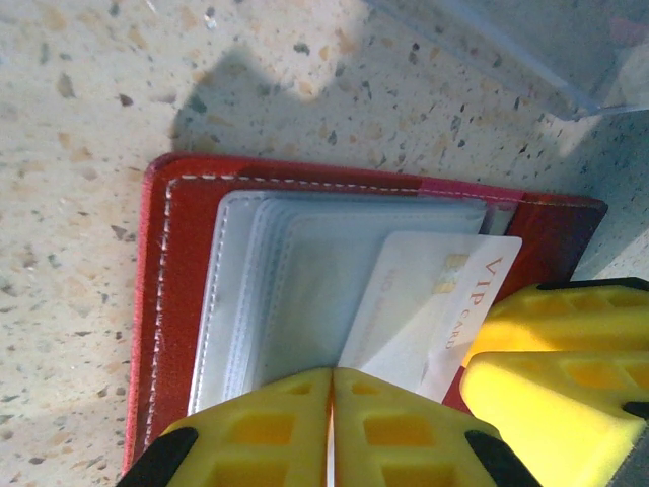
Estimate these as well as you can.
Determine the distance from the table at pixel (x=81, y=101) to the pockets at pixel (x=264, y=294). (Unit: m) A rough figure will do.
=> That's roughly 0.04 m.
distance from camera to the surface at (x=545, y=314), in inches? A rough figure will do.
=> Maybe 5 in.
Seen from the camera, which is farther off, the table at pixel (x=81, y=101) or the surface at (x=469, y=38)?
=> The surface at (x=469, y=38) is more distant.
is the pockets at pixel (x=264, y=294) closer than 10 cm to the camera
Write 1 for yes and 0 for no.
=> 1
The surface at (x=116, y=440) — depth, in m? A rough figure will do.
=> I'd say 0.08 m.
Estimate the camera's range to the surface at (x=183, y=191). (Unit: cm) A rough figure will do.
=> 6 cm from the camera.
